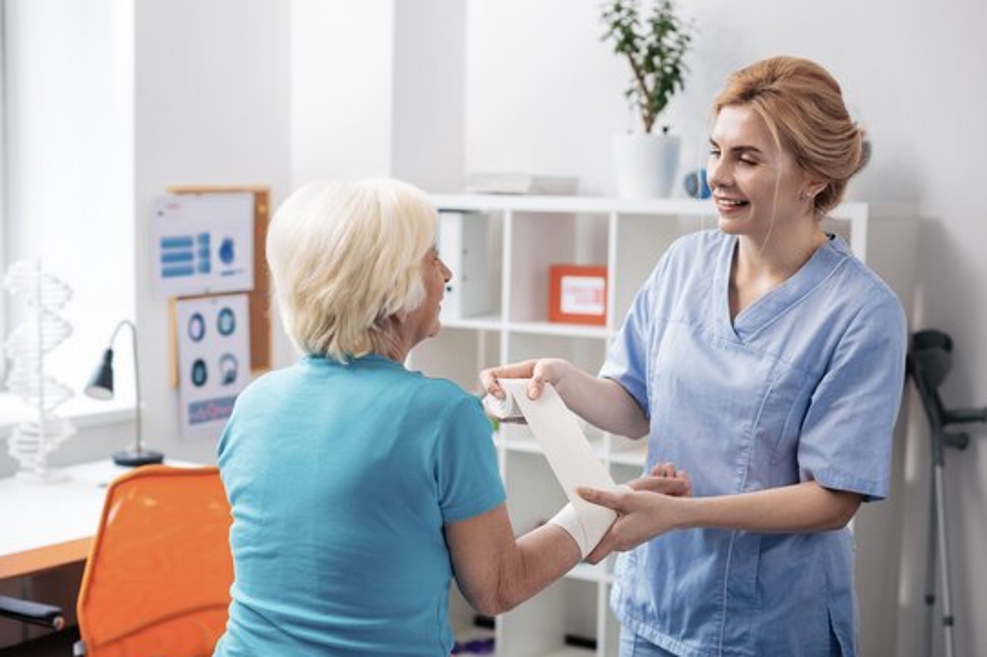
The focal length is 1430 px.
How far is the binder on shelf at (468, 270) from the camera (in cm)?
400.8
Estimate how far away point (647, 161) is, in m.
3.777
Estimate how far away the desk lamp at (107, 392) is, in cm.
349.6
